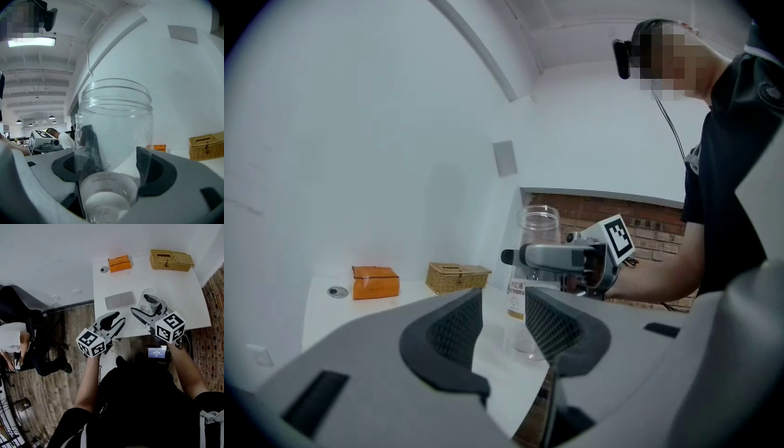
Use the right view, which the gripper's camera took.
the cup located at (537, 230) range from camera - 17 centimetres
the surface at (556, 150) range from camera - 83 centimetres
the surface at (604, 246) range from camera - 16 centimetres
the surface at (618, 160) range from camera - 63 centimetres
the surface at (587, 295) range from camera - 17 centimetres
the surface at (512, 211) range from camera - 87 centimetres
